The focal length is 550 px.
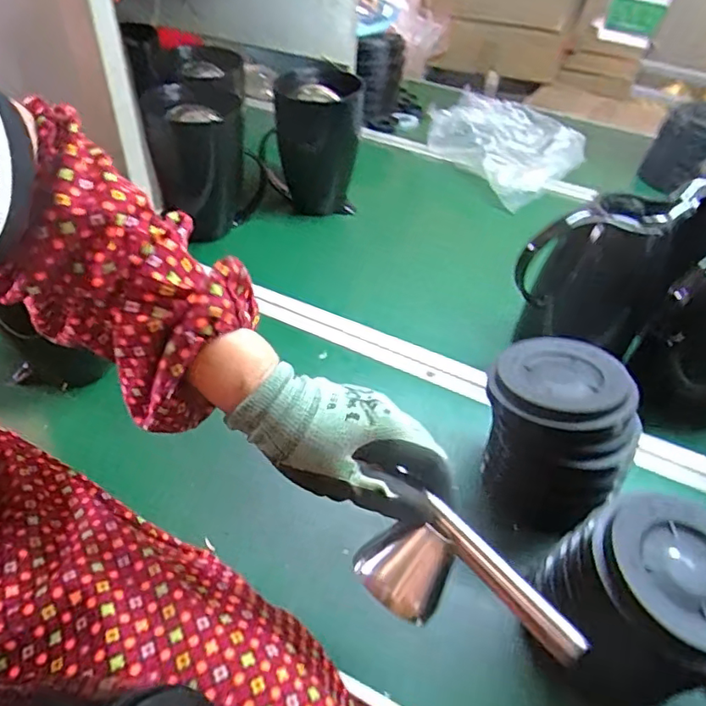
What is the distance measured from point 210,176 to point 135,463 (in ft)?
1.343

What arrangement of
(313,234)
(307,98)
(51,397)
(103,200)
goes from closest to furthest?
(103,200), (51,397), (307,98), (313,234)

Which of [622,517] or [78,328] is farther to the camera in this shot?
[622,517]

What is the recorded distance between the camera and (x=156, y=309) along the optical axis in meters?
0.331

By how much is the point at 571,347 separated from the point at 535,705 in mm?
301

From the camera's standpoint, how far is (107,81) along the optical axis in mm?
601

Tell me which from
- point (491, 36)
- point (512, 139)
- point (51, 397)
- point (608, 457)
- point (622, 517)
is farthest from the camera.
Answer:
point (491, 36)

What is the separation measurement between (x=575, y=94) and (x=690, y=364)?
1280 millimetres

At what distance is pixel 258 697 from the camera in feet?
0.967

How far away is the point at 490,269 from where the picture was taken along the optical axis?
0.906 meters

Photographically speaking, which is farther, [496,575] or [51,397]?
[51,397]

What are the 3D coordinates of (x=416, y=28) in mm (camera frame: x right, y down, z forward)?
(164, -844, 1470)

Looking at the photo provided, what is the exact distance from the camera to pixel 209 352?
332mm

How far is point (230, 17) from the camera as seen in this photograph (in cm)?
117.8

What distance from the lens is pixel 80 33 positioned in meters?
0.574

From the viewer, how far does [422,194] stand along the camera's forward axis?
108.2 cm

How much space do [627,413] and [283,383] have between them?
296 millimetres

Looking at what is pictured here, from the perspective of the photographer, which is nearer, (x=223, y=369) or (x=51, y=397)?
(x=223, y=369)

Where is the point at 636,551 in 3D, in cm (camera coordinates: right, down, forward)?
(19.4, 13.6, 38.0)

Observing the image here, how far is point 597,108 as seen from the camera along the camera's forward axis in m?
1.622

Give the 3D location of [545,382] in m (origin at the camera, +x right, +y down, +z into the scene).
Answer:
(0.170, 0.027, 0.493)

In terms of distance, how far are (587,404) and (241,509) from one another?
1.075ft

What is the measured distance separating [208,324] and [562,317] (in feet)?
1.626
